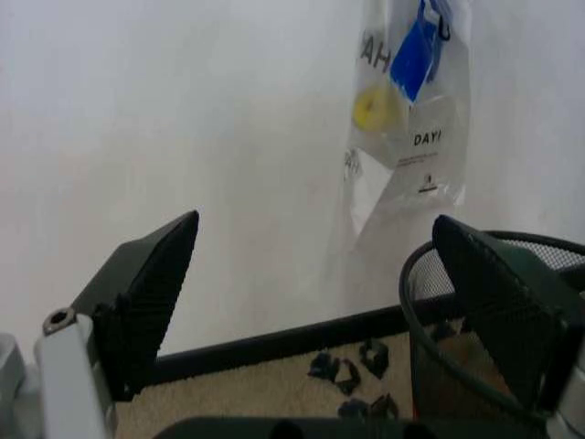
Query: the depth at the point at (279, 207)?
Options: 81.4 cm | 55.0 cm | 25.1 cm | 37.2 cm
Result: 55.0 cm
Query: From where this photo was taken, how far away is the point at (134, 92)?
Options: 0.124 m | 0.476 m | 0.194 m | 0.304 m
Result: 0.476 m
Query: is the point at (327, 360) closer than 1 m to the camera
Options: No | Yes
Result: Yes
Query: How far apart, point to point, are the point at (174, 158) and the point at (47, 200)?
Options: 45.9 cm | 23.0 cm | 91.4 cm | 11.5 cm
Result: 23.0 cm
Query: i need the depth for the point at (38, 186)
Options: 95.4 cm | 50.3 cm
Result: 50.3 cm
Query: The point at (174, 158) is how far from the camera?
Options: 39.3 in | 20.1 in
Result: 20.1 in
